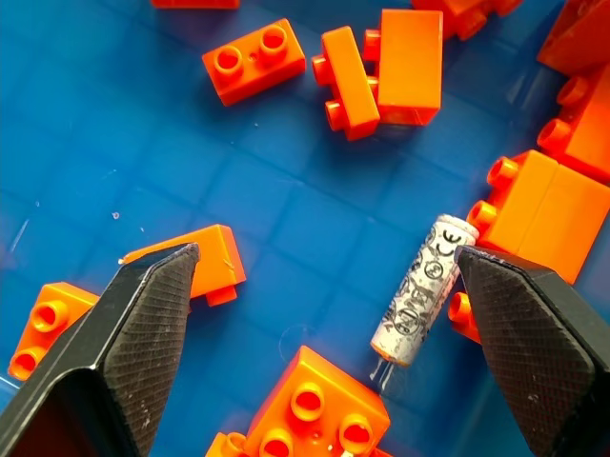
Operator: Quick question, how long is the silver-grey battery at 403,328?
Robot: It's 5.1 cm long.
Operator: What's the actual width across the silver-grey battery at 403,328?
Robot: About 1.4 cm across.
